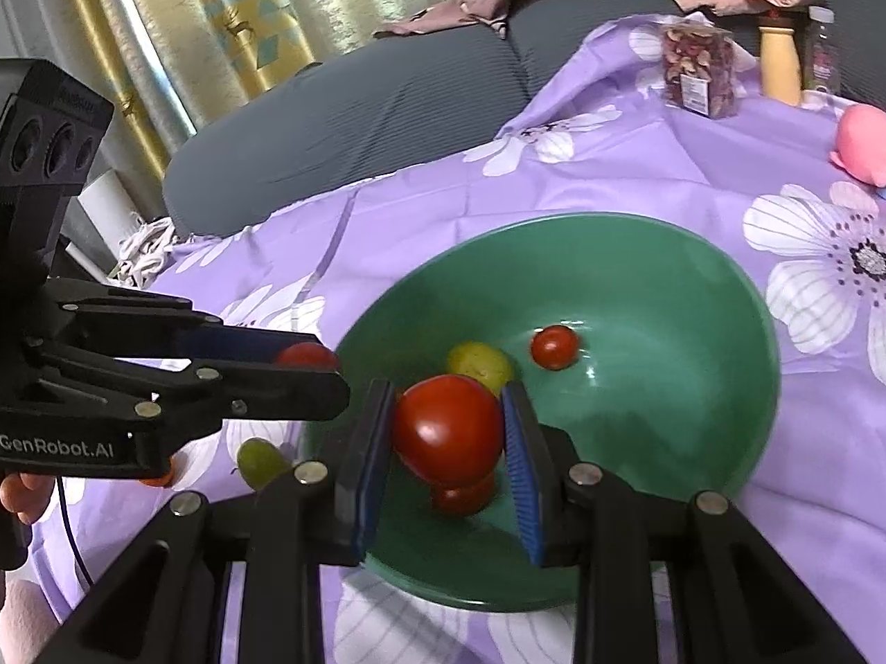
Is the small red tomato at (555, 347) small enough across to fit between gripper fingers set to 13 mm? Yes or no?

No

Which way across the photo must the green fruit at (262, 462) be dragged so that it reaches the small red tomato at (555, 347)? Answer right or left.

right

The green fruit at (262, 462) remains still. In the picture, must the small red tomato at (555, 347) travel down or up to get to it?

down

With the green bowl at (670, 394) as reference, answer right or left: where is the green fruit at (262, 462) in the image?

left

